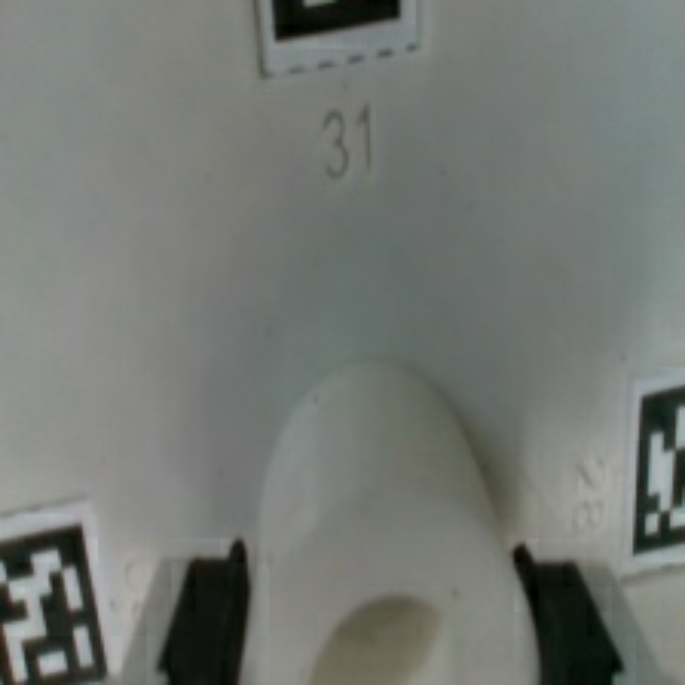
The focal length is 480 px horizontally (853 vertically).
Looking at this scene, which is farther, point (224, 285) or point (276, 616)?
point (224, 285)

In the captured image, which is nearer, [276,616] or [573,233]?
[276,616]

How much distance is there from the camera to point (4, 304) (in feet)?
0.26

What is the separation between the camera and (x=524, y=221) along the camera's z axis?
8.3 cm

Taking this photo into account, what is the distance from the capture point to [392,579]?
2.37 inches

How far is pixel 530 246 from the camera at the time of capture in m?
0.08

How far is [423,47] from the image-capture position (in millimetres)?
77

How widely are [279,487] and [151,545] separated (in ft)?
0.10

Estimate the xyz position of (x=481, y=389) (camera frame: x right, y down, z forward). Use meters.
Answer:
(0.024, 0.005, 0.088)

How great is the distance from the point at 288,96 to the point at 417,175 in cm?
2.2

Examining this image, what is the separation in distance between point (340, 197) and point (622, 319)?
0.05 metres

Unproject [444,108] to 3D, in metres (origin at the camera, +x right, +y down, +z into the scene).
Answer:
(0.016, -0.021, 0.079)

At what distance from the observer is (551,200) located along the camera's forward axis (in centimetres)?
8.3

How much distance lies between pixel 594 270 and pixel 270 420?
0.194 feet

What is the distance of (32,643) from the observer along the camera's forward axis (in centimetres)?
9.1

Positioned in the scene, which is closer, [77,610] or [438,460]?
[438,460]

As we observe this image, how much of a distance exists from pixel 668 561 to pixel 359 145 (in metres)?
0.08

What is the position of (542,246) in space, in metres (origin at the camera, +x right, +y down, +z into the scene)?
(0.034, -0.009, 0.084)

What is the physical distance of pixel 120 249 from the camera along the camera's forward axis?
0.259 feet

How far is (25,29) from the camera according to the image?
0.07 meters

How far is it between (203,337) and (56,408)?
0.03 metres
